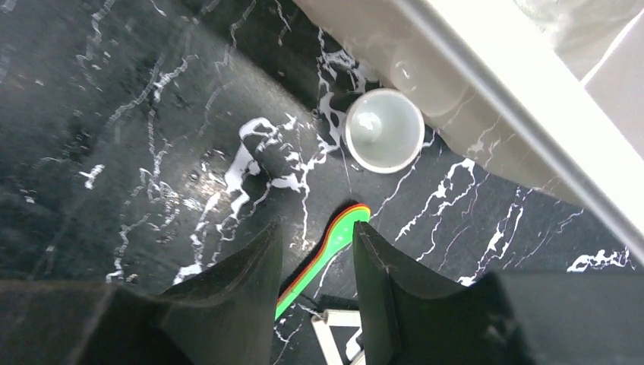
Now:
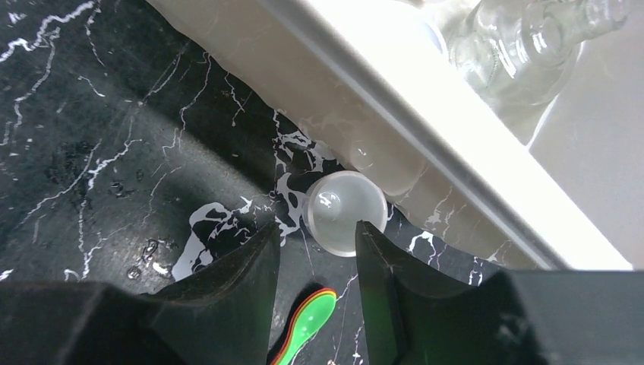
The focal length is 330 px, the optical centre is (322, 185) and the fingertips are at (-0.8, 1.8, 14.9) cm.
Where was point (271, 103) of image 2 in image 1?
[316, 21]
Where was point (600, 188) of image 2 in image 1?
out of view
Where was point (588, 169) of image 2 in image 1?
out of view
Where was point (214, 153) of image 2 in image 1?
[262, 71]
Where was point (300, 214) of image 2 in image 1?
[341, 134]
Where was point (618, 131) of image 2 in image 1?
out of view
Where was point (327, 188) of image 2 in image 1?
[367, 109]
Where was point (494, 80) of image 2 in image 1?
out of view
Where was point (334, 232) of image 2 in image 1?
[373, 152]
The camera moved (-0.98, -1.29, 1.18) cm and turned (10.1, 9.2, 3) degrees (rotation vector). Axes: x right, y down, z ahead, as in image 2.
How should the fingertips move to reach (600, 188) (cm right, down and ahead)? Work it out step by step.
Same point in image 1: out of view, so can't triangulate
Estimated depth ≈ 16.5 cm
Right of the camera ≈ 14.1 cm
Down from the camera ≈ 0.2 cm
Offset = (right, down, depth) − fingertips = (14.1, 0.2, 16.5) − (-0.8, 1.8, 14.9) = (14.9, -1.6, 1.6) cm
Between the fingers? no
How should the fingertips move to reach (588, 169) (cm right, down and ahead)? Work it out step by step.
Same point in image 1: out of view, so can't triangulate
Estimated depth ≈ 17.5 cm
Right of the camera ≈ 14.3 cm
Down from the camera ≈ -0.9 cm
Offset = (right, down, depth) − fingertips = (14.3, -0.9, 17.5) − (-0.8, 1.8, 14.9) = (15.1, -2.7, 2.6) cm
Between the fingers? no
